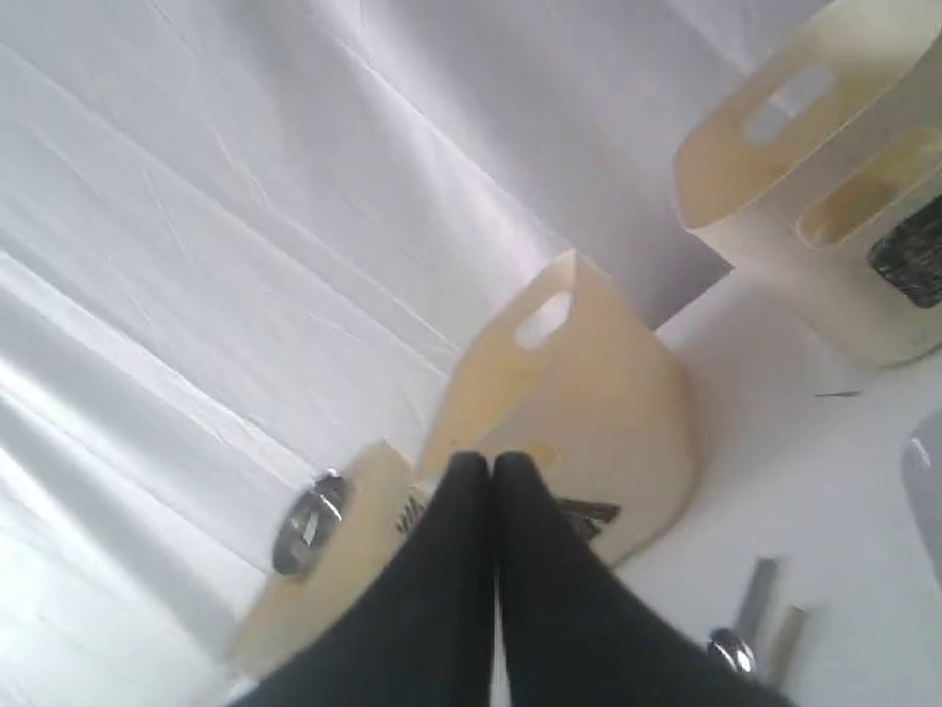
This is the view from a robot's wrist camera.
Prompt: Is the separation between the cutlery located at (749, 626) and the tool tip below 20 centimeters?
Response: No.

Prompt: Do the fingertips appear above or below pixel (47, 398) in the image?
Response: Below.

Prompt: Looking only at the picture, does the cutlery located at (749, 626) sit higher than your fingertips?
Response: No.

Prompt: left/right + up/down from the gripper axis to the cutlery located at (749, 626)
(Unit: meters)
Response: Right 0.16 meters, down 0.23 meters.

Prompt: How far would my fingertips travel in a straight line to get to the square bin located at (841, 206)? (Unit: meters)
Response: 0.33 meters.

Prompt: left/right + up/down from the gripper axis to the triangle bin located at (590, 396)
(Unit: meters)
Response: Right 0.09 meters, down 0.16 meters.

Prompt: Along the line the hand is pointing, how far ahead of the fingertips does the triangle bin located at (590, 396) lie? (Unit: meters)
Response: 0.37 meters.

